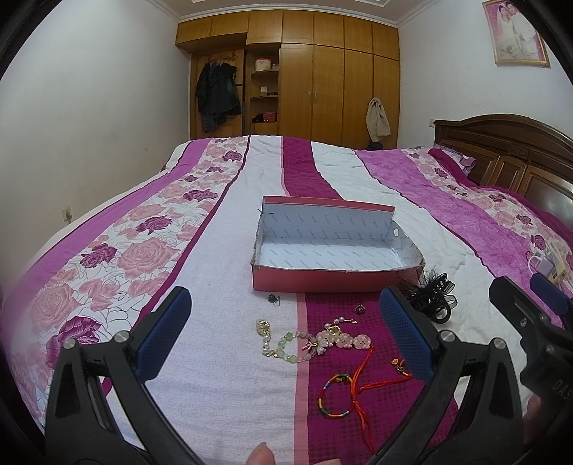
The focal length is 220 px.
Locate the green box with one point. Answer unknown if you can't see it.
unknown
Find a green bead and give the pixel. Answer unknown if you can't see it.
(272, 298)
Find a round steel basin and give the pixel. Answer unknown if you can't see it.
unknown
Find an open pink box and give the pixel. Answer unknown if you can't see it.
(337, 283)
Compute the depth difference, the spot at (222, 64) minus the spot at (306, 141).
Around 44.3 inches deeper.
which is nearer, the spot at (386, 298) or the striped purple floral cover at (143, 250)
Answer unknown if you can't see it.
The spot at (386, 298) is nearer.
